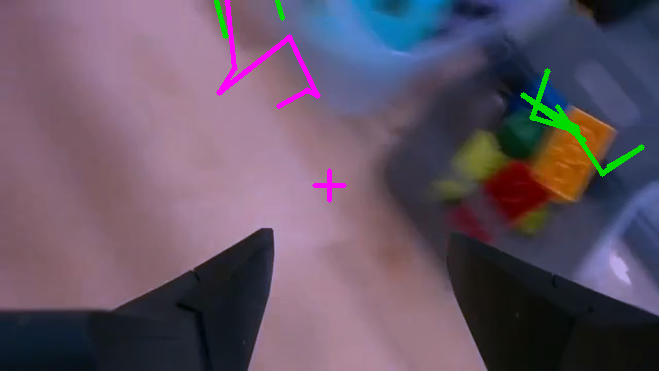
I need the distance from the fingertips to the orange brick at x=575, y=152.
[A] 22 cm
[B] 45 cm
A

